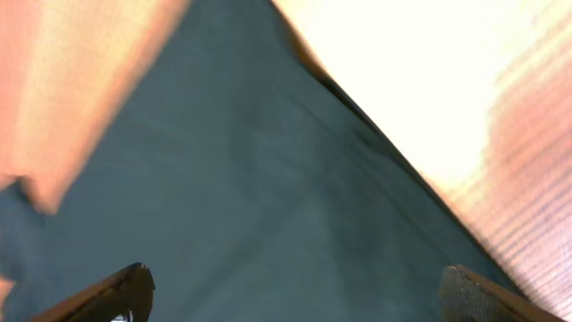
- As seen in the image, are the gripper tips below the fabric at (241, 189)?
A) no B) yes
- B) yes
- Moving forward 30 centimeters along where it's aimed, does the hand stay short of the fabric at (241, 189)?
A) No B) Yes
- A) No
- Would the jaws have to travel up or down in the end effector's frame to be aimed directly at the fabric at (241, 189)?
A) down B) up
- A) down
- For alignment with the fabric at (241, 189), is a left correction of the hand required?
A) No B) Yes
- B) Yes
